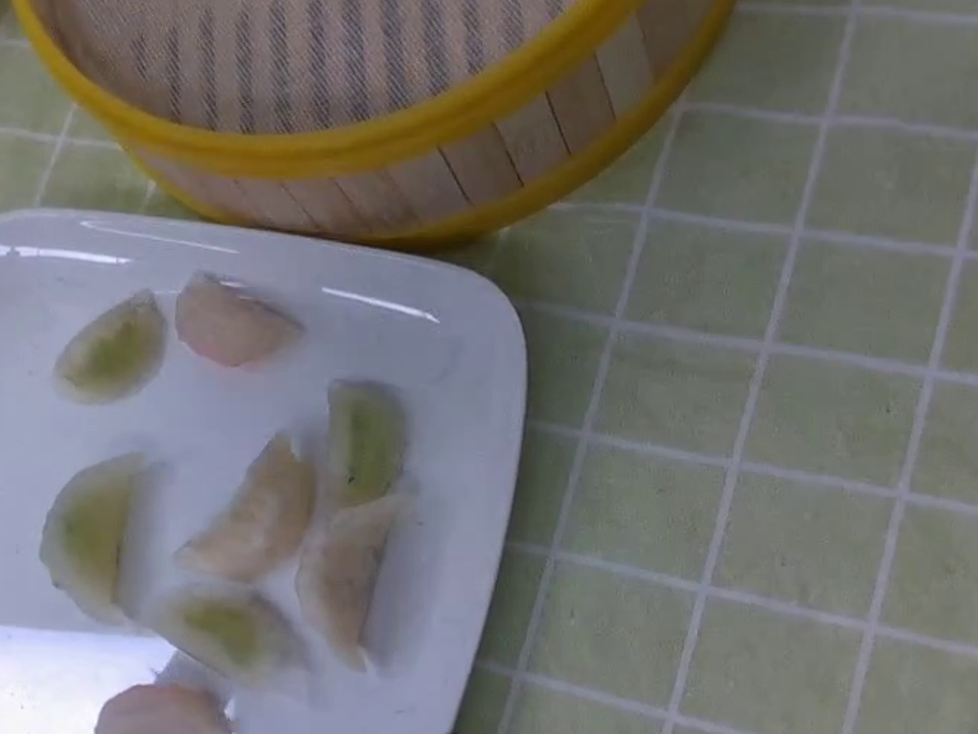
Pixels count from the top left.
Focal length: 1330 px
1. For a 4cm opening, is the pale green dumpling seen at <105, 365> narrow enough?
yes
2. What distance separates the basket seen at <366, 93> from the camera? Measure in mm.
457mm
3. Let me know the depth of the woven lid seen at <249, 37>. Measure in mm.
480mm
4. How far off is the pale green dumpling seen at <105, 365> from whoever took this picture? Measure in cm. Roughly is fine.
47cm
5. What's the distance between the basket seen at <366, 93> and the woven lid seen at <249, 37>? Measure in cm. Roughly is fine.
6cm
